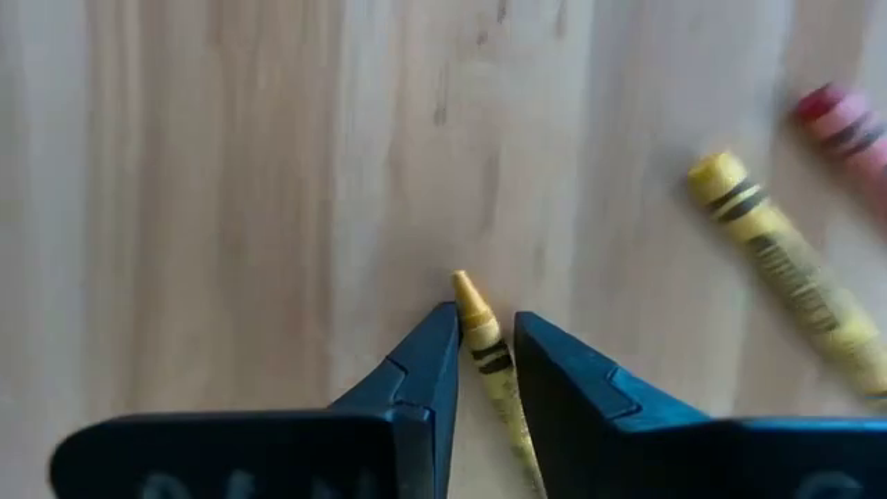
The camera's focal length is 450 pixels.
Query: Is the red crayon @ column 839, row 118 found on the right side of the jaws from the camera's view? Yes or no?
Result: yes
Query: camera view, up or down, to get the fingers pointed at the red crayon @ column 839, row 118
Reply in plain English.
Result: That's a move up.
Query: Distance of the yellow crayon @ column 478, row 326 from the gripper fingertips (inches)? Reply in plain English.
Result: The yellow crayon @ column 478, row 326 is 0.3 inches away.
Query: Work out how far the red crayon @ column 839, row 118 is from the camera's viewpoint. (in inches) Reply in plain English.
Result: Approximately 3.8 inches.
